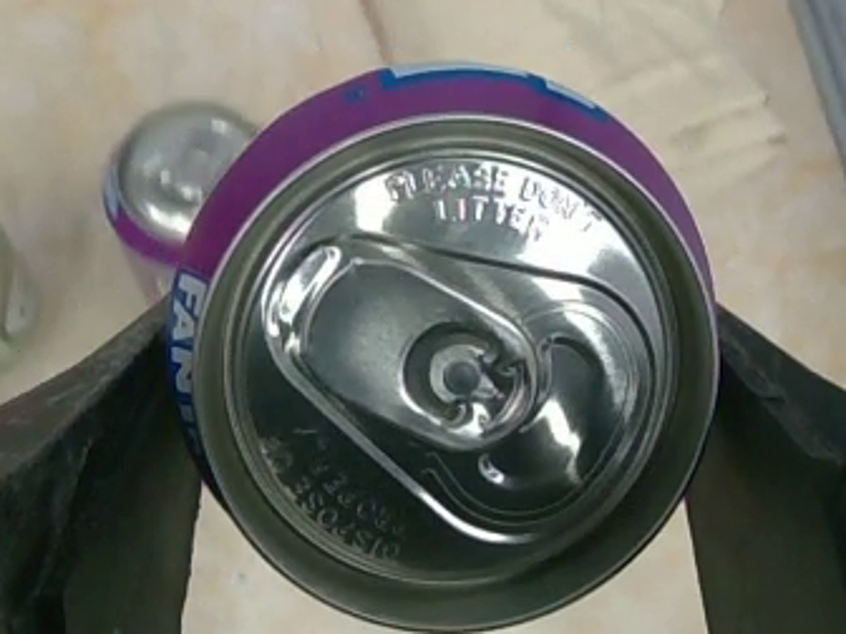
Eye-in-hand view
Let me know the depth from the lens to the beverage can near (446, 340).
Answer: The beverage can near (446, 340) sits about 105 mm away.
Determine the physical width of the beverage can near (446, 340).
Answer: Probably around 59 mm.
